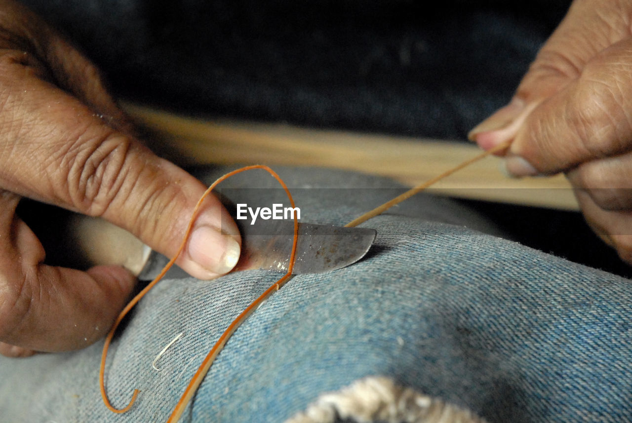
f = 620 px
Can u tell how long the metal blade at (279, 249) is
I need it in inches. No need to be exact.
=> About 2 inches.
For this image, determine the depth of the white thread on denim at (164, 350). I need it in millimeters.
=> The camera is 140 millimeters from the white thread on denim at (164, 350).
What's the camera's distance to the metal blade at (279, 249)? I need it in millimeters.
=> Close to 149 millimeters.
